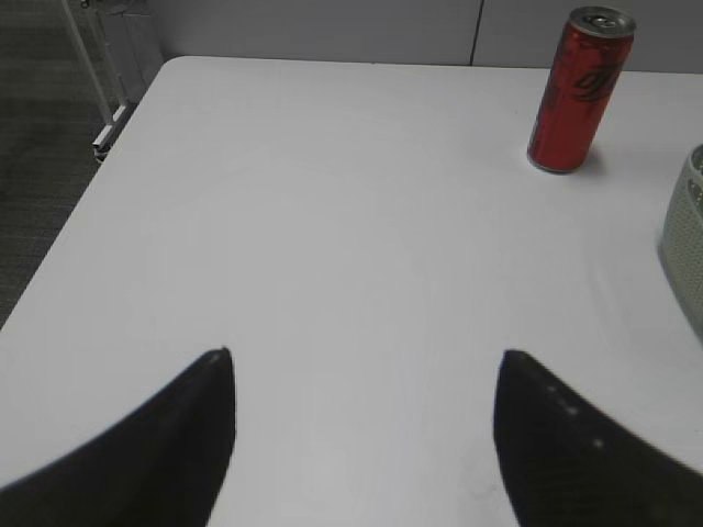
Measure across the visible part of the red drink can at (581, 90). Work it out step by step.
True size ≈ 5.4 cm
Opposite edges: (548, 79), (608, 99)
Size in the image = √((608 − 548)² + (99 − 79)²) = 63 px
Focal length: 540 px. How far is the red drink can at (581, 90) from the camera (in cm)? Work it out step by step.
Distance = focal length × true size / size in the image = 540 × 5.4 / 63 = 46.3 cm
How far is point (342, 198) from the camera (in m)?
0.517
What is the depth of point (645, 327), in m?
0.417
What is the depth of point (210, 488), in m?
0.104
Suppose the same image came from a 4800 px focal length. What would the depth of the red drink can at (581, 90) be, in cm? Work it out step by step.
Distance = focal length × true size / size in the image = 4800 × 5.4 / 63 = 411.4 cm
